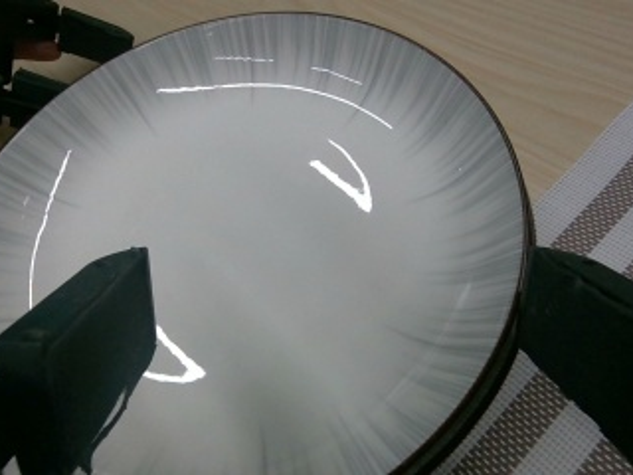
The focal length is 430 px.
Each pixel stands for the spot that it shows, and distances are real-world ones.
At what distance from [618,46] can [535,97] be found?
51mm

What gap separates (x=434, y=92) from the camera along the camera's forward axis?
6.58 inches

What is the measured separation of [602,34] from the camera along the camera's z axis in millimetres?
212

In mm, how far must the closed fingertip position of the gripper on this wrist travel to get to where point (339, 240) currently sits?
57

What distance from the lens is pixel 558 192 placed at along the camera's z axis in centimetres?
17.0

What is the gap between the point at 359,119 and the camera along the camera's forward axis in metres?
0.186

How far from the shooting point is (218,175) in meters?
0.191

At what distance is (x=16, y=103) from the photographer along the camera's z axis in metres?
0.185

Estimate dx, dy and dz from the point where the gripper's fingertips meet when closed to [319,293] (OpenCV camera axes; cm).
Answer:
(-0.3, 1.5, 4.8)

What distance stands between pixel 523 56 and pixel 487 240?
13.1 cm

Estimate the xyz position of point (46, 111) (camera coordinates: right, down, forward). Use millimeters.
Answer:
(-119, -55, 183)

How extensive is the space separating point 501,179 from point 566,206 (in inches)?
1.69

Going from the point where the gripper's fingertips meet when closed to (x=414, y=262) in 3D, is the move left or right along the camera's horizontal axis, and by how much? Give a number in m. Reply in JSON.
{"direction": "right", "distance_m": 0.031}

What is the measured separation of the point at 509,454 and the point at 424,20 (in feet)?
0.701

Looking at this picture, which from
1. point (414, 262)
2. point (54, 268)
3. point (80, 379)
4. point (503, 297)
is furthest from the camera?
point (54, 268)

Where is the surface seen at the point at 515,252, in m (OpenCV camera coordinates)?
(0.051, 0.004, 0.113)

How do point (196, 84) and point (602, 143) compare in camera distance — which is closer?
point (602, 143)

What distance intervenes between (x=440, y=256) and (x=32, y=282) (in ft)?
0.535

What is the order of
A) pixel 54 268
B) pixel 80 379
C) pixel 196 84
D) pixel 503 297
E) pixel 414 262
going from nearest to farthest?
pixel 80 379 < pixel 503 297 < pixel 414 262 < pixel 54 268 < pixel 196 84

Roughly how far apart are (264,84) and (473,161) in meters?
0.103

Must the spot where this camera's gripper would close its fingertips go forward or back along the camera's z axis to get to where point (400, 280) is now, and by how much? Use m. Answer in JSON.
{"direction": "forward", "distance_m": 0.043}

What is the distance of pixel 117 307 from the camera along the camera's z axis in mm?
73

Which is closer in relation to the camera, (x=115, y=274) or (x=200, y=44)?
(x=115, y=274)

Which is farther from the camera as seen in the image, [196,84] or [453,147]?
[196,84]

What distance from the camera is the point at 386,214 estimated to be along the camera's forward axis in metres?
0.169

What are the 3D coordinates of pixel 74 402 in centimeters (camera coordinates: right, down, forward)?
(-3.6, 2.5, 6.2)

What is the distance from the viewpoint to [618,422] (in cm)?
7.1
